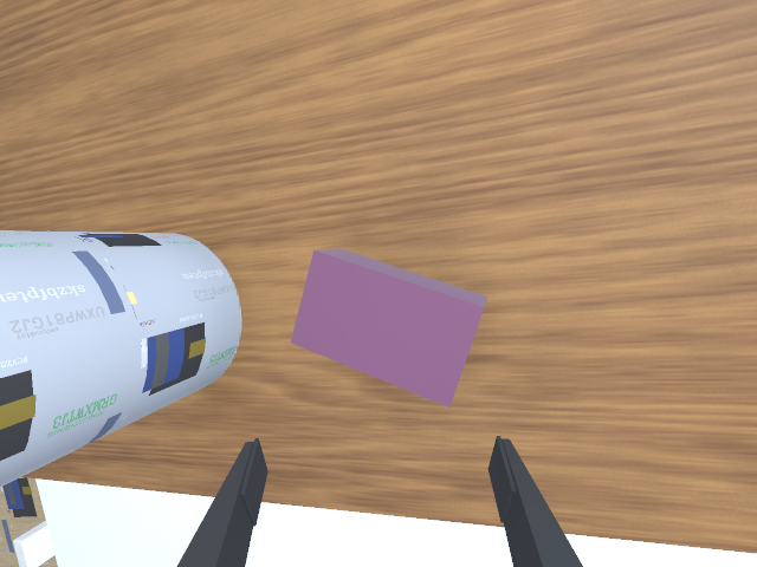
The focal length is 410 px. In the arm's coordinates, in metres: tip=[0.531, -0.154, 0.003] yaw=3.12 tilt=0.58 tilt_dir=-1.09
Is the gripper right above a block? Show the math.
Block: at (388, 323)
Going straight down, the gripper lands at: (409, 400)
Gap right in the picture ~ -0.002 m
Gap up in the picture ~ 0.036 m
Picture right, in the arm's axes = (cos(yaw), sin(yaw)) = (cos(3.12), sin(3.12)) = (-1.000, 0.022)
Picture up, in the arm's axes = (-sin(yaw), cos(yaw)) = (-0.022, -1.000)
Move = gap right * picture right + gap up * picture up = -0.002 * (-1.000, 0.022) + 0.036 * (-0.022, -1.000) = (0.001, -0.036) m
Target = tip + move = (0.531, -0.154) + (0.001, -0.036) = (0.532, -0.190) m
Length of the move = sqrt(0.001**2 + (-0.036)**2) = 0.036 m
Lined up (within 0.02 m)? 0.036 >= 0.02, so no
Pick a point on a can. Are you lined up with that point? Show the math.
Can: at (103, 334)
Going straight down, the gripper lands at: (409, 400)
Gap right in the picture ~ -0.075 m
Gap up in the picture ~ 0.037 m
Picture right, in the arm's axes = (cos(yaw), sin(yaw)) = (cos(3.12), sin(3.12)) = (-1.000, 0.022)
Picture up, in the arm's axes = (-sin(yaw), cos(yaw)) = (-0.022, -1.000)
Move = gap right * picture right + gap up * picture up = -0.075 * (-1.000, 0.022) + 0.037 * (-0.022, -1.000) = (0.074, -0.039) m
Target = tip + move = (0.531, -0.154) + (0.074, -0.039) = (0.605, -0.193) m
Length of the move = sqrt(0.074**2 + (-0.039)**2) = 0.084 m
Lined up (within 0.02 m)? 0.084 >= 0.02, so no
